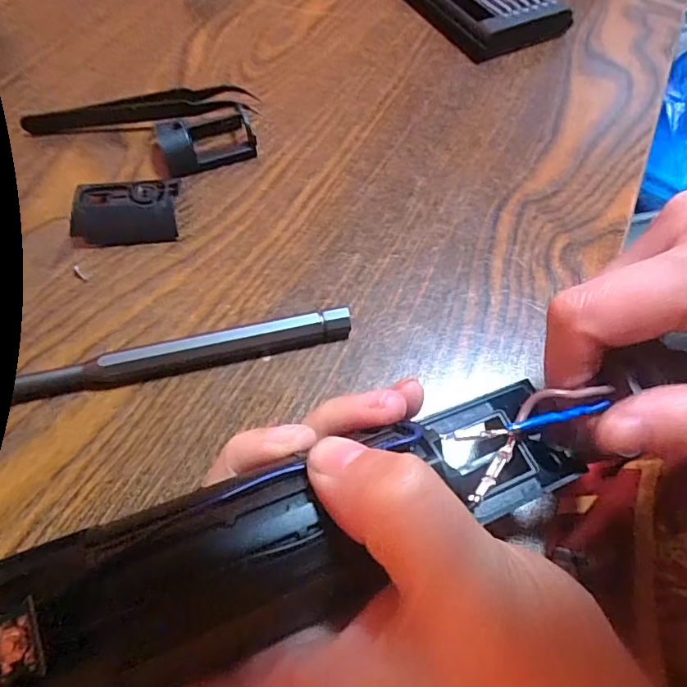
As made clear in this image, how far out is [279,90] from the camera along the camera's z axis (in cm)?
28.1

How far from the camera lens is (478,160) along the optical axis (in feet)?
0.843

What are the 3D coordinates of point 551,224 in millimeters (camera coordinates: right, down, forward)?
(94, -54, 235)

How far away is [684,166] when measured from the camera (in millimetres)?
1054

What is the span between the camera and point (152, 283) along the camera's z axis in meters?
0.215

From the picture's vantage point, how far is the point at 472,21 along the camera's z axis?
0.302 meters

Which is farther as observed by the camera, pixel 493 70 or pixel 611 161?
pixel 493 70

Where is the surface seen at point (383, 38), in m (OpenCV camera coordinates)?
(0.024, -0.180, 0.309)

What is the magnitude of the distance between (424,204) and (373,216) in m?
0.025

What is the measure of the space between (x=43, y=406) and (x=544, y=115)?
27.0cm

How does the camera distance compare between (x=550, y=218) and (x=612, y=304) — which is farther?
(x=550, y=218)

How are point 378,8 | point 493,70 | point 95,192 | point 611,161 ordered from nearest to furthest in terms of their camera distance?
1. point 95,192
2. point 611,161
3. point 493,70
4. point 378,8

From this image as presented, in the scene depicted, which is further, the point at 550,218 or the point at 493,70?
the point at 493,70

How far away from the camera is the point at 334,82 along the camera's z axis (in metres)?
0.286

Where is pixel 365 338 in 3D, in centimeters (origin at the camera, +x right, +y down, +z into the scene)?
(0.8, -0.2, 20.3)

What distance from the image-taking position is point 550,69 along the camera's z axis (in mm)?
299

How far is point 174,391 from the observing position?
190 mm

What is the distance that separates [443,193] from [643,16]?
0.212 meters

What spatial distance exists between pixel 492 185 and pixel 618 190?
0.059m

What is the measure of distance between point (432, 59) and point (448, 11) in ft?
0.127

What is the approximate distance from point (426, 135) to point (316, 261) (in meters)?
0.099

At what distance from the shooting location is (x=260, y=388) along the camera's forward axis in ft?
0.625

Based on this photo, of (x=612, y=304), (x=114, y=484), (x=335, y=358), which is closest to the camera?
(x=612, y=304)
